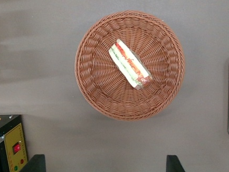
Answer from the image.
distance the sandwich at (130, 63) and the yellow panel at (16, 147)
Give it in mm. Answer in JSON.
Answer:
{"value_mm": 417}
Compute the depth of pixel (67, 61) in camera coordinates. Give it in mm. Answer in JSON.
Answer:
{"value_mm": 610}
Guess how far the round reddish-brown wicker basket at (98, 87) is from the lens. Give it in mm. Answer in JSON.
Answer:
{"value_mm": 607}
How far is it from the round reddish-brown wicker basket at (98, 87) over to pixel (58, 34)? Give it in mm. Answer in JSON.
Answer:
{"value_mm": 187}
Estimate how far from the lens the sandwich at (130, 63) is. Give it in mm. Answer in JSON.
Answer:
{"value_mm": 501}
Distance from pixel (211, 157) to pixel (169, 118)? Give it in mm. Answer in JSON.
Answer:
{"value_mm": 195}
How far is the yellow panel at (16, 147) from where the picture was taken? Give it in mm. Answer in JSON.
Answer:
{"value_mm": 605}
